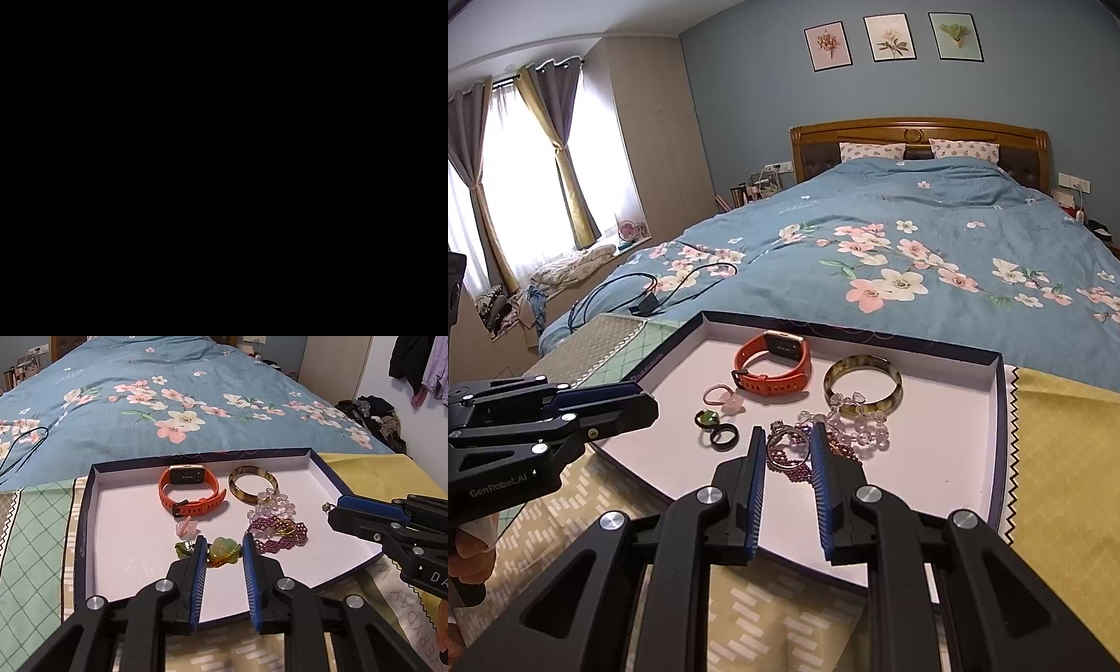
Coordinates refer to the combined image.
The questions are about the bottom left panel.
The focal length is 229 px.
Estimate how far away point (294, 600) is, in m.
0.070
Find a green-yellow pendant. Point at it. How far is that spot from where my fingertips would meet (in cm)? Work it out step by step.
Where the fingertips would meet: at (223, 542), depth ≈ 13.1 cm
Green-yellow pendant: at (223, 552), depth ≈ 12.1 cm
Ahead = object depth − fingertip depth = 12.1 − 13.1 = -1.0 cm
Right of the fingertips ≈ 0.0 cm
Down from the fingertips ≈ 0.3 cm
Total distance = √(ahead² + right² + down²) = √((-1.0)² + 0.0² + 0.3²) = 1.0 cm
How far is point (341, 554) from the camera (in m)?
0.216
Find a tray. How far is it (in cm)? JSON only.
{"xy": [88, 525], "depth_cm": 18.7}
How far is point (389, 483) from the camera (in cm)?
33.8
